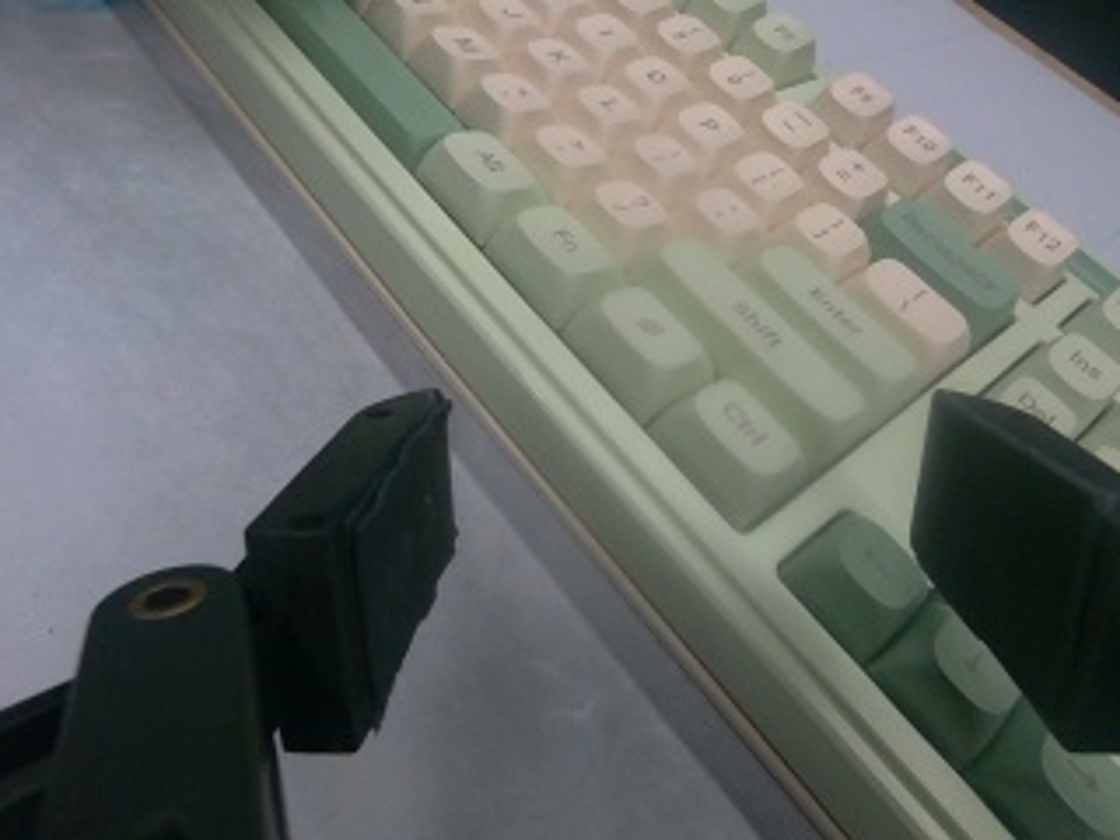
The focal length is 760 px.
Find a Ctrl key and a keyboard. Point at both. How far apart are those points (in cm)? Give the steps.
Ctrl key: at (722, 435), depth ≈ 12.0 cm
Keyboard: at (694, 253), depth ≈ 14.2 cm
Offset across the image ≈ 3.4 cm
Depth offset = 14.2 − 12.0 = 2.2 cm
Distance = √(offset across the image² + depth offset²) = √(3.4² + 2.2²) = 4.0 cm
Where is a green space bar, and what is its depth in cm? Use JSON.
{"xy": [386, 96], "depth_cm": 14.8}
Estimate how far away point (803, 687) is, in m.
0.108
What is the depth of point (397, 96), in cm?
14.8
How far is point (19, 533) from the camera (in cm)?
10.6
